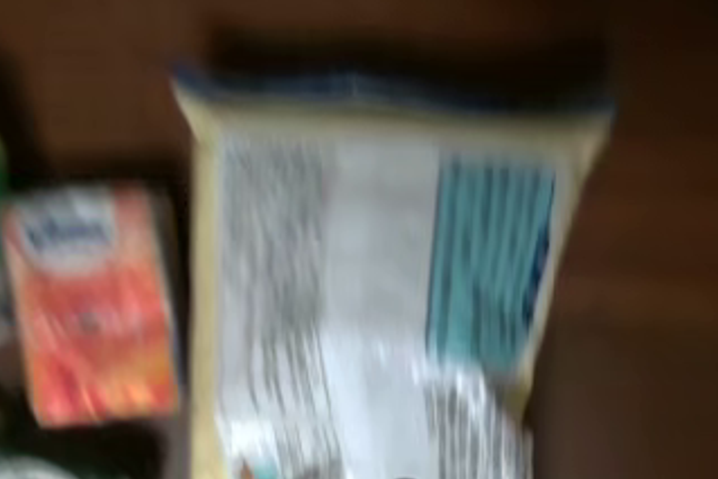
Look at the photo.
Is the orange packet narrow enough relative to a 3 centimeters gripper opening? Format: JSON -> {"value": false}
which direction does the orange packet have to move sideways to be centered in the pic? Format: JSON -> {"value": "right"}
